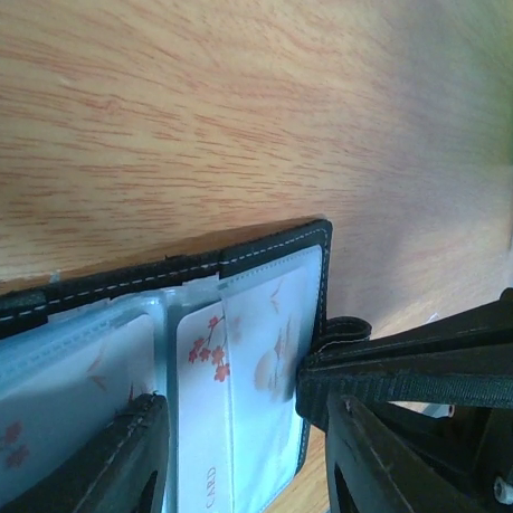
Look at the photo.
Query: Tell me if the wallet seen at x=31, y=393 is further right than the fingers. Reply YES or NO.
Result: NO
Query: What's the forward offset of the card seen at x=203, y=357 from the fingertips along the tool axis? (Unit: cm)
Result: 1.3cm
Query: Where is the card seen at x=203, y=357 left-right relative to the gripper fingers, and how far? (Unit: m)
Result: left 0.010m
